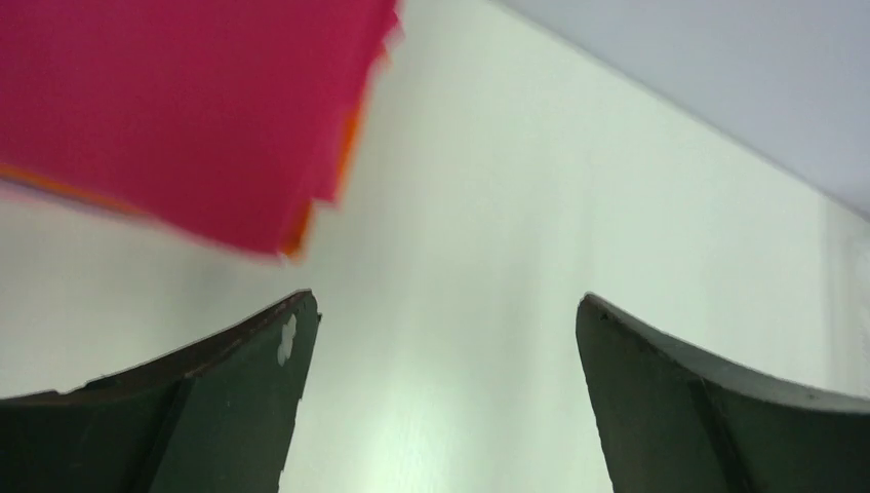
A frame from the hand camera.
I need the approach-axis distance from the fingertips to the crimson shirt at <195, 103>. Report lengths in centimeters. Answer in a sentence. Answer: The along-axis distance from the fingertips to the crimson shirt at <195, 103> works out to 12.3 centimeters.
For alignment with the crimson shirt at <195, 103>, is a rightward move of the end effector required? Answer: No
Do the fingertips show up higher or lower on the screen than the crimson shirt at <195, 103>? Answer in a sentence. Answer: The fingertips are lower in the image.
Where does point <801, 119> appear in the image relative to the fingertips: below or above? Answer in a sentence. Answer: Point <801, 119> appears above the fingertips in the image.
